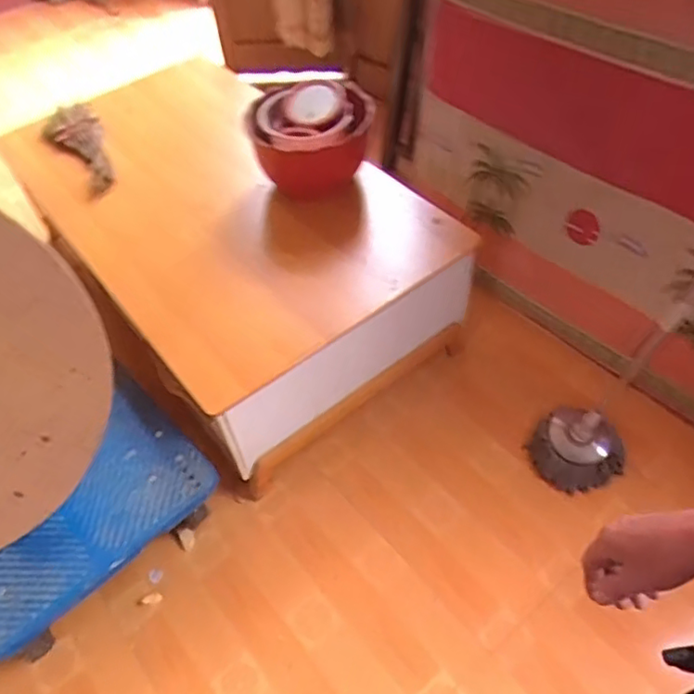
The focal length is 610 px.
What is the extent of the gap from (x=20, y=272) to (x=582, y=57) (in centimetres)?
124.5

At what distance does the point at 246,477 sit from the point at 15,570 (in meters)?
0.51

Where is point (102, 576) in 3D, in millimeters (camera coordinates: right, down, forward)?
(-473, 444, 1165)

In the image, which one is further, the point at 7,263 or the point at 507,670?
the point at 507,670

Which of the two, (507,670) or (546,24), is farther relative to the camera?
(546,24)

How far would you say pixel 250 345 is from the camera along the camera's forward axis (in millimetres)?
1346

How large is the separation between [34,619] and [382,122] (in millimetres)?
1731

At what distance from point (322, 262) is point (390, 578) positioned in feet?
2.49

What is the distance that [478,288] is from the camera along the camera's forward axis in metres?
1.66

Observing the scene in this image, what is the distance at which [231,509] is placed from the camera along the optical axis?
1.50m

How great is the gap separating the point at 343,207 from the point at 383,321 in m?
0.30

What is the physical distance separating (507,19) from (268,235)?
732 millimetres

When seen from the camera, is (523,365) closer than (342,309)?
No

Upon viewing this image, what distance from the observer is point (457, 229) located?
59.25 inches

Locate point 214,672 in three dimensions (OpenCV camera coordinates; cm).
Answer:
(-28.2, 69.2, 128.2)

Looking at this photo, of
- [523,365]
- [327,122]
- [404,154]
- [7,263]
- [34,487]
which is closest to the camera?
[7,263]

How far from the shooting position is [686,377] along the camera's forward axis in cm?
151.5

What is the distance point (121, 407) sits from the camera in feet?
4.38

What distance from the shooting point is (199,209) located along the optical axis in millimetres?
1549

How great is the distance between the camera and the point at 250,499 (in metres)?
1.51

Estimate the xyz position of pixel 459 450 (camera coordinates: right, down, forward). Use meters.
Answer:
(0.291, 0.267, 1.579)

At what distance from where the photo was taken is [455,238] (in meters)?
1.50

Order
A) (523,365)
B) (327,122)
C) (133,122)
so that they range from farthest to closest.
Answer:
(133,122) → (523,365) → (327,122)
